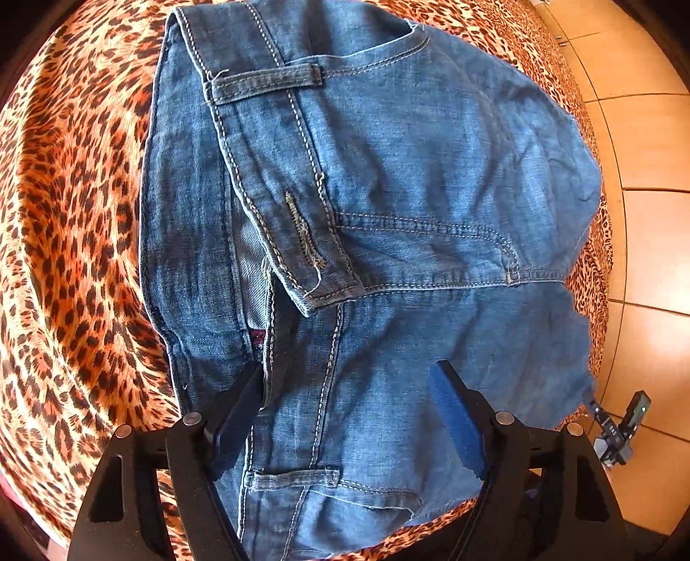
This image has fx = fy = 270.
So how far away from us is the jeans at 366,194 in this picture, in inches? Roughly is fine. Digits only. 4
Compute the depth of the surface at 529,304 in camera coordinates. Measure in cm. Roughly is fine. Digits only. 16
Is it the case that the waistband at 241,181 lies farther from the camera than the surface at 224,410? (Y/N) Y.
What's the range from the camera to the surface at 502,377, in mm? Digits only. 153
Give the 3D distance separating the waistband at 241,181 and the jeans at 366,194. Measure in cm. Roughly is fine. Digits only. 5
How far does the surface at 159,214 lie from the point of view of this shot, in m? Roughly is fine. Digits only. 0.08
